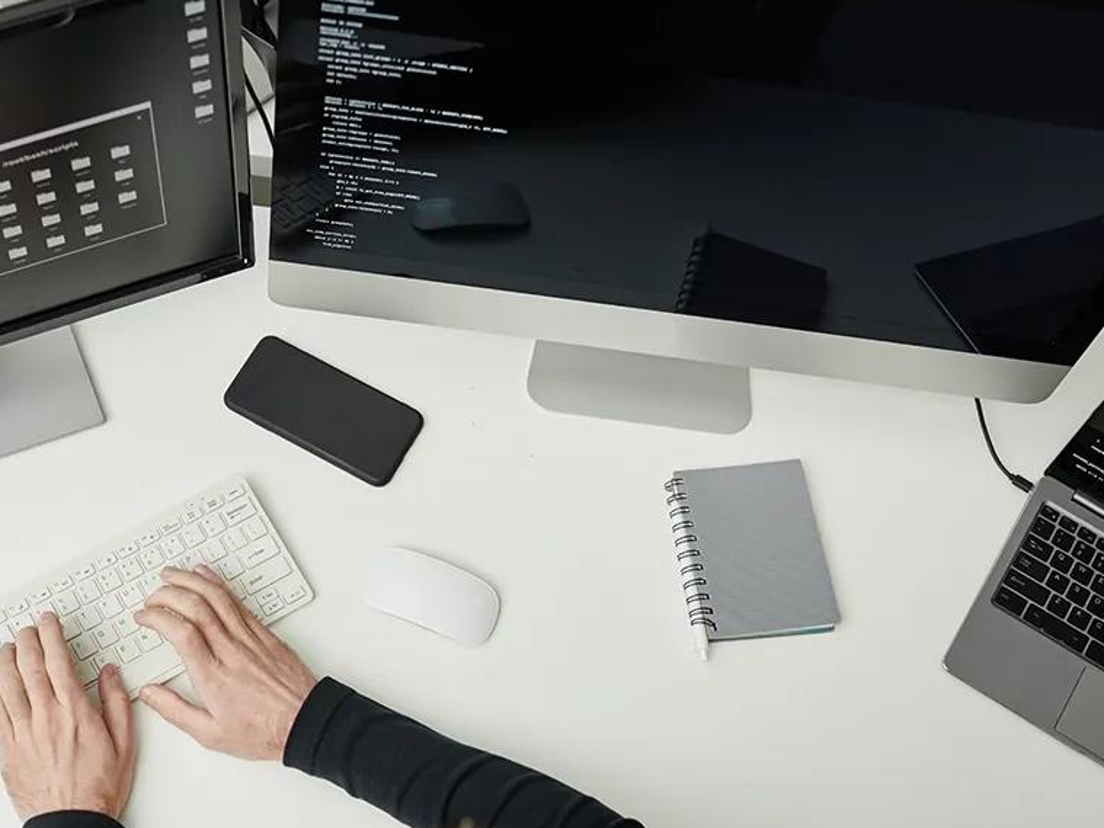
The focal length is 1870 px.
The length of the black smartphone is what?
roughly 0.14 m
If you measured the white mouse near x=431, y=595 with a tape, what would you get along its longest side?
roughly 0.10 m
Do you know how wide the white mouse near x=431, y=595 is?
roughly 0.05 m
